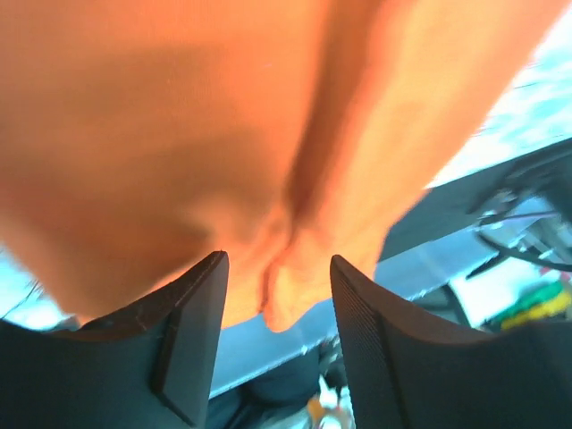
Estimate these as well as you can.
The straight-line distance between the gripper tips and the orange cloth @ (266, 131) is 5.4 centimetres.
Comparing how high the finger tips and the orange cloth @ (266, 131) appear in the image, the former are lower.
